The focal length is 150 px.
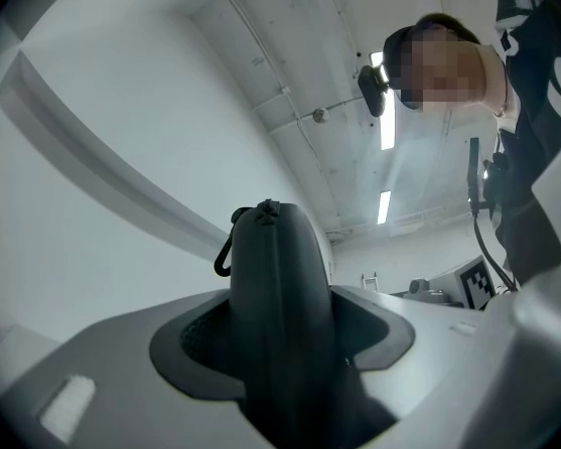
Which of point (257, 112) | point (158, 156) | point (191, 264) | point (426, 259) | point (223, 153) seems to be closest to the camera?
point (158, 156)

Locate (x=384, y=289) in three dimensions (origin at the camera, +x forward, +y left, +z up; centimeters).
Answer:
(278.2, -222.8, -144.6)

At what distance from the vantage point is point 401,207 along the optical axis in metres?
2.822

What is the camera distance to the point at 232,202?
96.6 cm

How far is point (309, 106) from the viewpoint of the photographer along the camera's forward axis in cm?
148.4

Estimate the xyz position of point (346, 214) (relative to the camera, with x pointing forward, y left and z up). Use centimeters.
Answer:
(321.3, -148.5, 20.6)

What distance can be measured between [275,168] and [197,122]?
1085mm

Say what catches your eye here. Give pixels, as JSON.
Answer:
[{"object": "case", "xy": [279, 294]}]

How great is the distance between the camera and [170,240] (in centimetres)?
67.8

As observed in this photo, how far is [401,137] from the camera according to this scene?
62.02 inches

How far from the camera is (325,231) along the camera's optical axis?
375.8cm

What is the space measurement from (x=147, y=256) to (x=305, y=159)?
216.3cm

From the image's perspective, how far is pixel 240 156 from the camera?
1147 millimetres

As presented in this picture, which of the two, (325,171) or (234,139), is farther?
(325,171)

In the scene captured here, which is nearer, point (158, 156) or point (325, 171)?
point (158, 156)

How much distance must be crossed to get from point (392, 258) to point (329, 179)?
7.857 feet

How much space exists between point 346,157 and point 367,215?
1.730 m

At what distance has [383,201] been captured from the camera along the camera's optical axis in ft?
7.554
